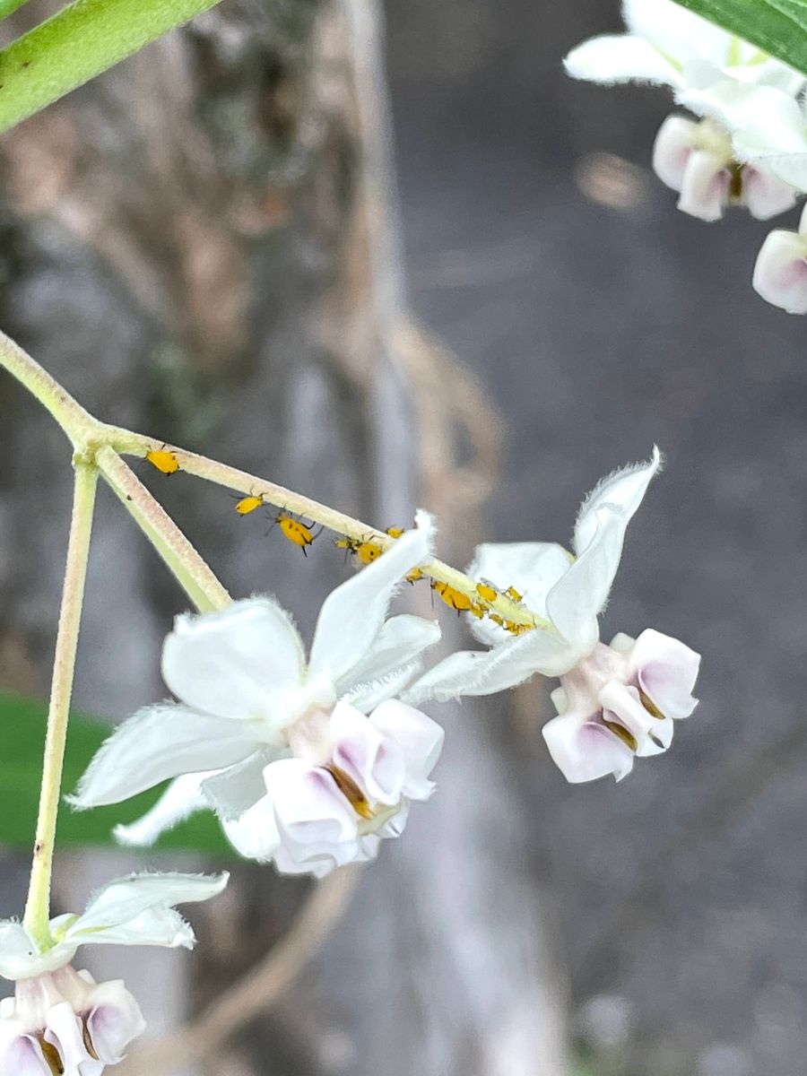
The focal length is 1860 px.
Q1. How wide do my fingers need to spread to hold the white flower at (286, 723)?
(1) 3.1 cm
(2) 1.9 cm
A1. 2

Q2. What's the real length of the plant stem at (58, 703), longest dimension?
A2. 2.3 cm

